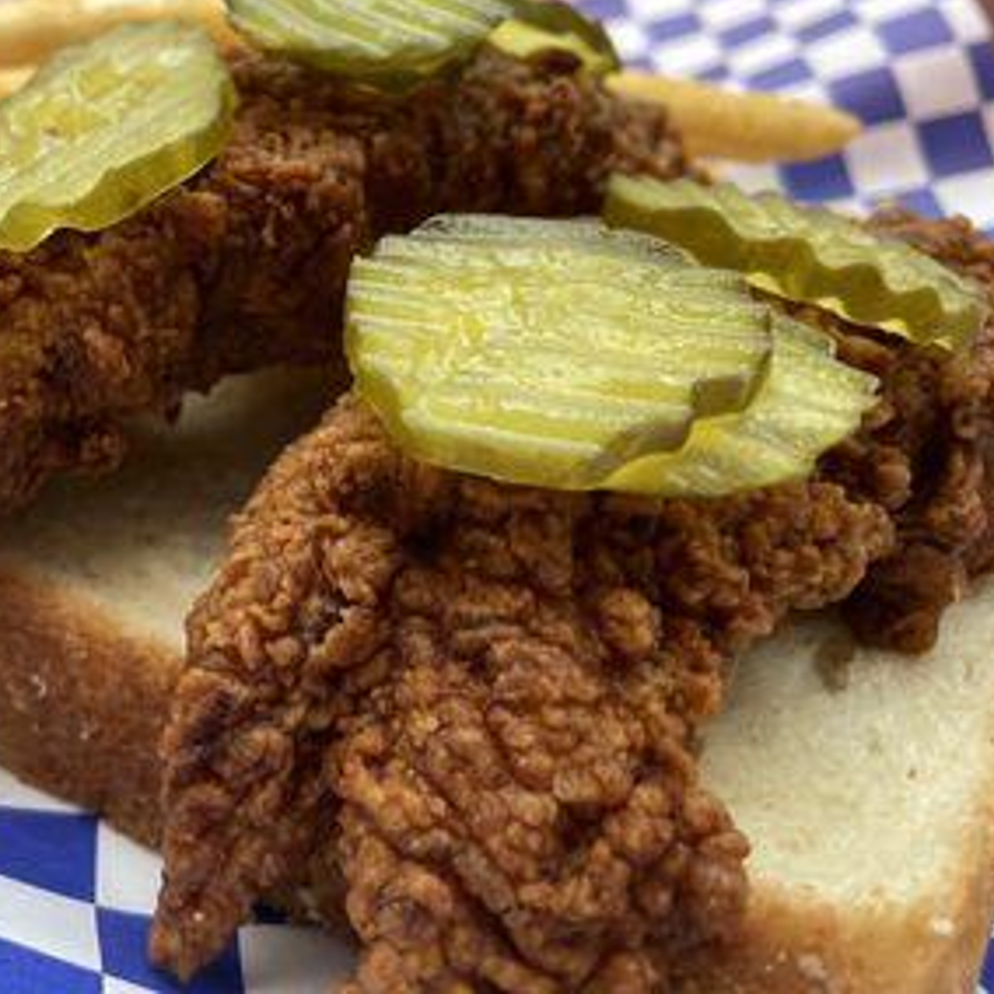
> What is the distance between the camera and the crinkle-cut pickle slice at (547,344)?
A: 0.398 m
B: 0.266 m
B
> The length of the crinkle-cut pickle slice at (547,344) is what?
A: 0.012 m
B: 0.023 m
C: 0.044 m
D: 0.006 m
C
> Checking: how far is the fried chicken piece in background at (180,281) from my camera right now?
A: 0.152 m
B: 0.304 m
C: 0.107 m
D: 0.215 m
B
